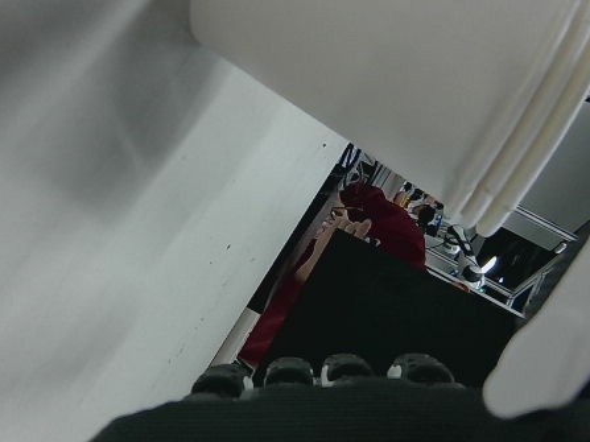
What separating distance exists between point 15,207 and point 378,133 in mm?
105

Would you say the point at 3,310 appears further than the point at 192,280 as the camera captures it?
No

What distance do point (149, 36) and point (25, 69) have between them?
4.9cm

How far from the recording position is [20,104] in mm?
149

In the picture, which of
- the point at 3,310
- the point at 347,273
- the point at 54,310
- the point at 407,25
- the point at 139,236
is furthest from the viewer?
the point at 347,273

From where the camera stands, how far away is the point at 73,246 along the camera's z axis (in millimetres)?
209

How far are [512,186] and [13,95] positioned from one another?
0.429 ft

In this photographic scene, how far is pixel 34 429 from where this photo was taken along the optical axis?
0.838 ft

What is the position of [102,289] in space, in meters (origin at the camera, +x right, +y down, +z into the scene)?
(-0.078, 0.028, 0.249)

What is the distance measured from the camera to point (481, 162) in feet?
0.543

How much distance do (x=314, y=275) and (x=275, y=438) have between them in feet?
2.165

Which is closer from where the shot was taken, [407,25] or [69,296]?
[407,25]

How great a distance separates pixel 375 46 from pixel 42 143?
94mm

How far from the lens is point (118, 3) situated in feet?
0.532

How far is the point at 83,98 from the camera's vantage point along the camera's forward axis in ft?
0.562

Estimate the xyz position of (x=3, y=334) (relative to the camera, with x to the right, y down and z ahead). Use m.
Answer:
(-0.093, 0.036, 0.195)

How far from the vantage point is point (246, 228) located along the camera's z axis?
416 mm

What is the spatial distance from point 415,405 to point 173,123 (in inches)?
6.40

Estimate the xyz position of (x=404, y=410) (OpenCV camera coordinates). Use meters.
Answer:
(0.017, 0.029, 0.095)

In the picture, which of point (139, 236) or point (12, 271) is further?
point (139, 236)

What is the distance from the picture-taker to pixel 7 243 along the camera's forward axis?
0.568 ft

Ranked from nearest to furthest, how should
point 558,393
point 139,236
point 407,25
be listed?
1. point 558,393
2. point 407,25
3. point 139,236

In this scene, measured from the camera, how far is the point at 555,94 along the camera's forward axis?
0.152 m
